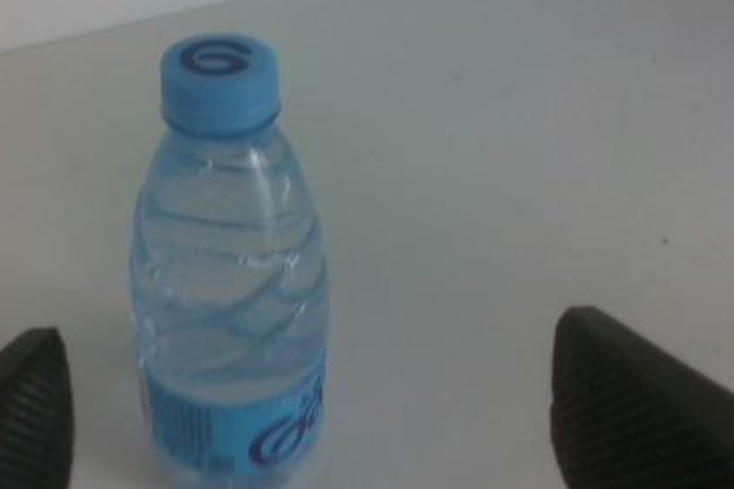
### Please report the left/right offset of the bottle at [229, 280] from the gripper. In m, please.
Estimate: 0.022 meters left.

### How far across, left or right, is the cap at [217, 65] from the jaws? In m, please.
It's 0.024 meters left.

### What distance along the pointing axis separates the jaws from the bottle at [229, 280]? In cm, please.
Roughly 10.7 centimeters.

